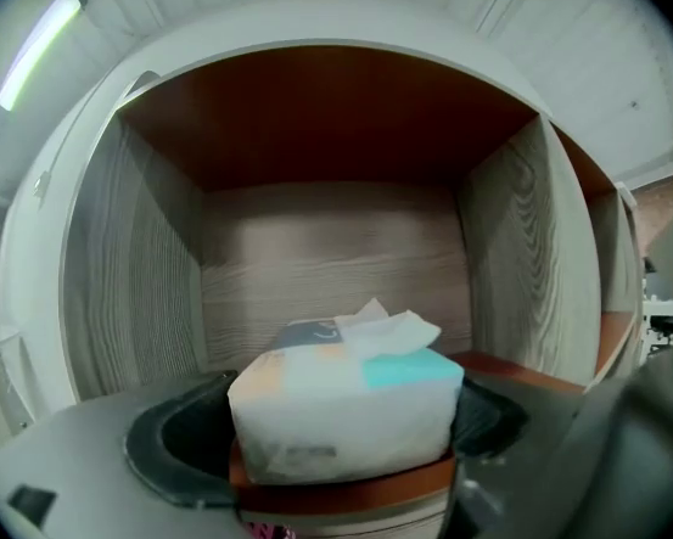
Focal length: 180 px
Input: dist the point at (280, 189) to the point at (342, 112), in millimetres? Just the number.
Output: 100
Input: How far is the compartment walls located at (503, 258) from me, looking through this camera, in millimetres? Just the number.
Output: 140
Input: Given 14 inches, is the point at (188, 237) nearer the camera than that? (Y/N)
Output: Y
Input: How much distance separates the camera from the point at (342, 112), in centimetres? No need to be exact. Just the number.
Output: 11
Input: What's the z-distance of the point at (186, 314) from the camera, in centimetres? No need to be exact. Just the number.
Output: 14
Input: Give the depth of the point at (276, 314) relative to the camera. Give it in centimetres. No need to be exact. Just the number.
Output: 17
